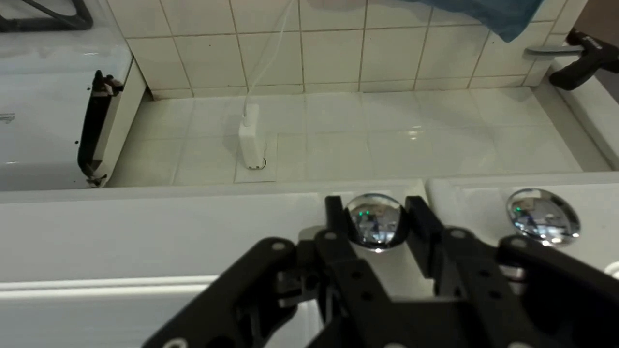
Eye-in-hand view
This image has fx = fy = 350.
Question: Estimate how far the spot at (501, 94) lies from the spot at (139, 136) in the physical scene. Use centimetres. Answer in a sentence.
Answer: The spot at (501, 94) lies at a distance from the spot at (139, 136) of about 74.6 centimetres.

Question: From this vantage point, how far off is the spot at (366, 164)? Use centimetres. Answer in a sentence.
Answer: The z-distance from the camera to the spot at (366, 164) is 64.8 centimetres.

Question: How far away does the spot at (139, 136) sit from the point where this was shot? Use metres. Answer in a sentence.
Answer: The camera is separated from the spot at (139, 136) by 0.693 metres.

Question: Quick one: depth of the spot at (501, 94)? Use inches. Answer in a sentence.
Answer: The spot at (501, 94) has a depth from the camera of 29.5 inches.

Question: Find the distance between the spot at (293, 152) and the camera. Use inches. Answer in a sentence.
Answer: The z-distance from the camera to the spot at (293, 152) is 26.2 inches.

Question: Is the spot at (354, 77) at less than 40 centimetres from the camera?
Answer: Nope.

